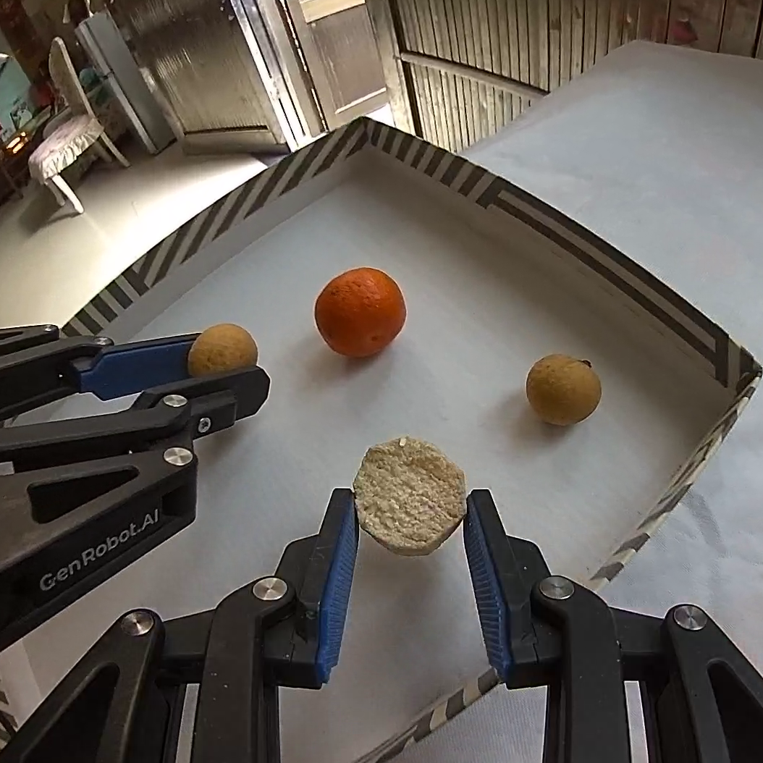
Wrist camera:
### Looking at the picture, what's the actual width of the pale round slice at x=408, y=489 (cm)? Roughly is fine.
Looks like 3 centimeters.

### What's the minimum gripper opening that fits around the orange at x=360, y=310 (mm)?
roughly 32 millimeters

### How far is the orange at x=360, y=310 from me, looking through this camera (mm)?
It's about 152 millimeters away.

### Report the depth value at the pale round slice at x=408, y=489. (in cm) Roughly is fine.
Depth: 12 centimeters.

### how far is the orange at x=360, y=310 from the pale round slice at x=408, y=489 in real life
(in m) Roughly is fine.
approx 0.07 meters

